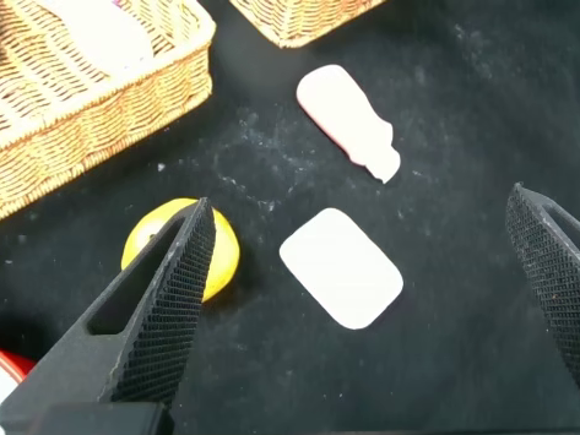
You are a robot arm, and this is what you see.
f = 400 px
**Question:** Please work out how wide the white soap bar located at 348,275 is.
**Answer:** 8.7 cm

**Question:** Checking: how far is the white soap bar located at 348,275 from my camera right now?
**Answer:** 29.8 cm

